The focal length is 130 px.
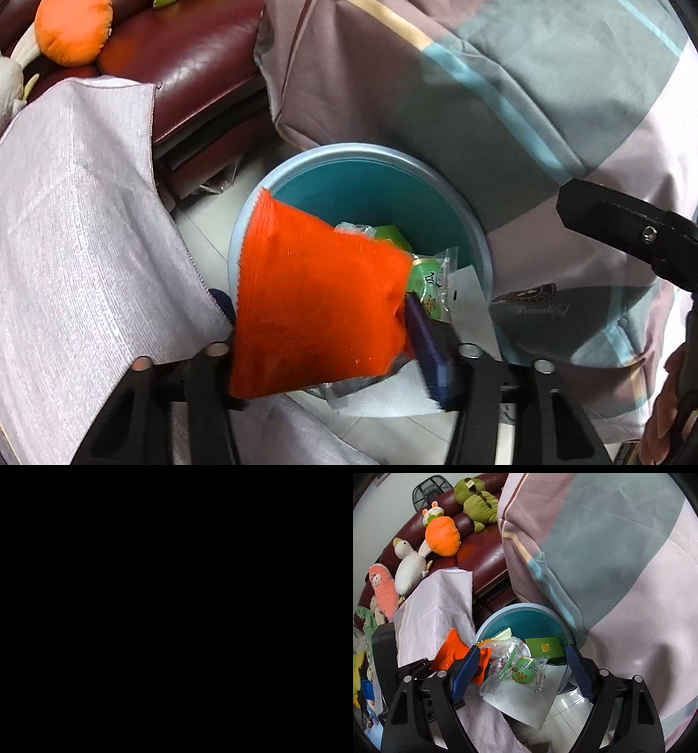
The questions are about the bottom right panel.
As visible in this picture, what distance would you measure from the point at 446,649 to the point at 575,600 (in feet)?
0.656

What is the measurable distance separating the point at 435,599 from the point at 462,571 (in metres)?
0.199

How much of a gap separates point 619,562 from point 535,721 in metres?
0.239

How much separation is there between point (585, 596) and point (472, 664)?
0.113 m

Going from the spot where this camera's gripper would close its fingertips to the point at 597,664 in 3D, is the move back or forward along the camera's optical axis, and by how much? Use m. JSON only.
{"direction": "back", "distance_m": 0.025}

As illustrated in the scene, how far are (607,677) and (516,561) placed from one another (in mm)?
300

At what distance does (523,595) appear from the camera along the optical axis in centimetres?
38.6

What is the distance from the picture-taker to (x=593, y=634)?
101 mm

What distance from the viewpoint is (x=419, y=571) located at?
22.55 inches

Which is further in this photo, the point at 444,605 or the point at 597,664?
the point at 444,605

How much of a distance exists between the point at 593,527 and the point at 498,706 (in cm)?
30.8

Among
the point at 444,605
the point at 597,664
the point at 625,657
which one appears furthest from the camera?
the point at 444,605

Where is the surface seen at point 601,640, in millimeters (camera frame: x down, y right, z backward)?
(23, 63, -92)

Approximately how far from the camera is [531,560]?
0.210 m

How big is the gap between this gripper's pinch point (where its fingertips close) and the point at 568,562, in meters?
0.101

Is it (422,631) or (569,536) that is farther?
(422,631)

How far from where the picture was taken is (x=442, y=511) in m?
0.602

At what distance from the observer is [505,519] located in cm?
24.1

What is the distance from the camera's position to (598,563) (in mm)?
93

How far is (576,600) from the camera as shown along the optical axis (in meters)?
0.126

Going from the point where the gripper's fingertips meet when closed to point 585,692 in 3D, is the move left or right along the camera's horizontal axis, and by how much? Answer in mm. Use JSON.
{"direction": "right", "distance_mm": 39}

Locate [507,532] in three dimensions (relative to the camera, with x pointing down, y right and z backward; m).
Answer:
(-0.177, -0.036, -0.260)

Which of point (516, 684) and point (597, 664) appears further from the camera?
point (516, 684)

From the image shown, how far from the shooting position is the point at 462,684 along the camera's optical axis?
0.070m

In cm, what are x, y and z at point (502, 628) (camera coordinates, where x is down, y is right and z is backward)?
(4.5, -5.8, -34.8)

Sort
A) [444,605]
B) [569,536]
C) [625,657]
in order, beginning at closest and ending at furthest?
[625,657], [569,536], [444,605]

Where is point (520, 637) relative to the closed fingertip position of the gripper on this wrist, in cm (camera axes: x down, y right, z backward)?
(3.8, -1.1, -25.2)
